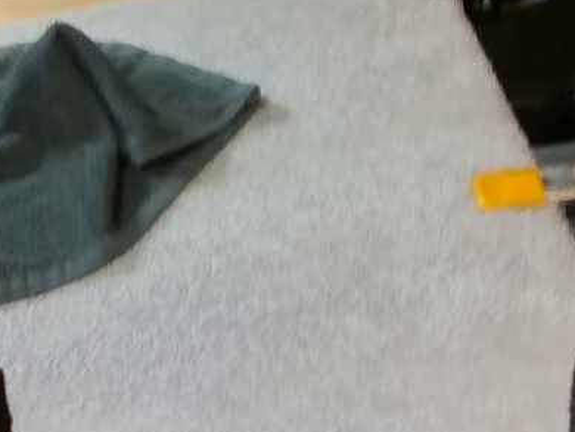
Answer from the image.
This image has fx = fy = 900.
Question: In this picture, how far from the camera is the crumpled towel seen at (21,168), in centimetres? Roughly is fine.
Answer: That's 53 centimetres.

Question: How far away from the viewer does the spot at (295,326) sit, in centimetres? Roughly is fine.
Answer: The camera is 43 centimetres from the spot at (295,326).

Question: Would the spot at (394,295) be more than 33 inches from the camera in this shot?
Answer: No.

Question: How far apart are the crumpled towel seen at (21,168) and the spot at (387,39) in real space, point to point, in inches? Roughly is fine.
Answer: About 10 inches.

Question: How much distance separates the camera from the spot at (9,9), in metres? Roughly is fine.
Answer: Somewhere near 0.69 metres.

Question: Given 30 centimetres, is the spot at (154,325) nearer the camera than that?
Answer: No.

